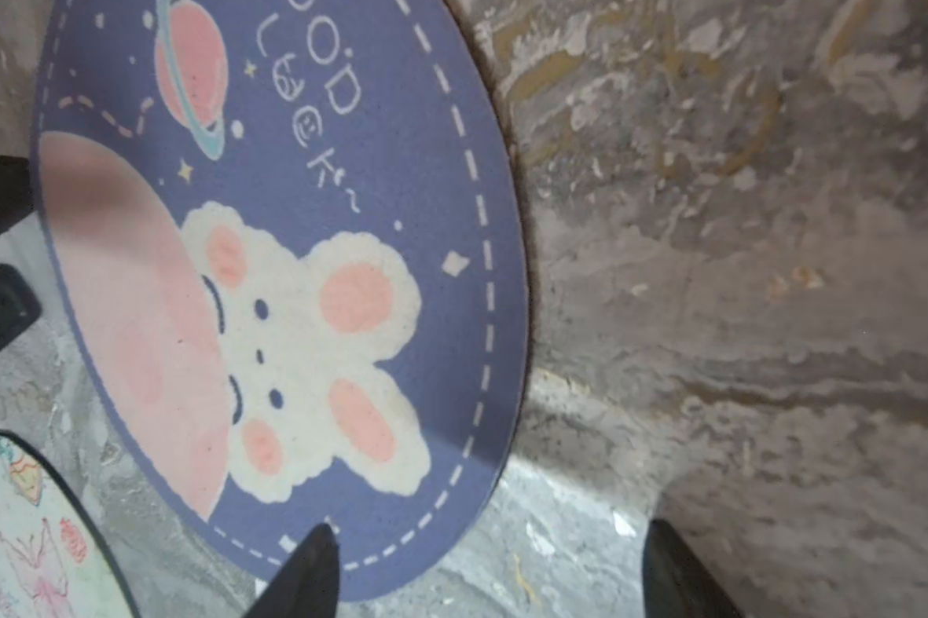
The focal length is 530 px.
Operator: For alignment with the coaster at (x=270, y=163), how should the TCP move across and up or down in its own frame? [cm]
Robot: It's 5.5 centimeters left and 5.0 centimeters up.
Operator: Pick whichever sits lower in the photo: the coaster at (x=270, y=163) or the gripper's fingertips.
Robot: In the photo, the gripper's fingertips appear lower than the coaster at (x=270, y=163).
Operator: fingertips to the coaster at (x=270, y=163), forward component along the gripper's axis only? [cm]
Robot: Something like 5.6 centimeters.
